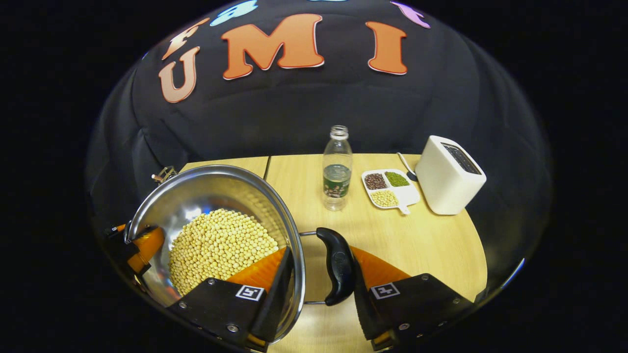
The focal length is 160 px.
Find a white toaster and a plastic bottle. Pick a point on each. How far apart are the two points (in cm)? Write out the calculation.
White toaster: pixel (450, 174), depth ≈ 23.6 cm
Plastic bottle: pixel (336, 155), depth ≈ 24.1 cm
Offset in the image plane ≈ 24.8 cm
Depth offset = 24.1 − 23.6 = 0.5 cm
Distance = √(offset in the image plane² + depth offset²) = √(24.8² + 0.5²) = 24.8 cm
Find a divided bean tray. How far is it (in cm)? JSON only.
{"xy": [406, 192], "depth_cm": 34.4}
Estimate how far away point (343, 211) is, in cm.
33.1
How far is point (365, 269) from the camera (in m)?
0.089
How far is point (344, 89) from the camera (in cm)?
41.3
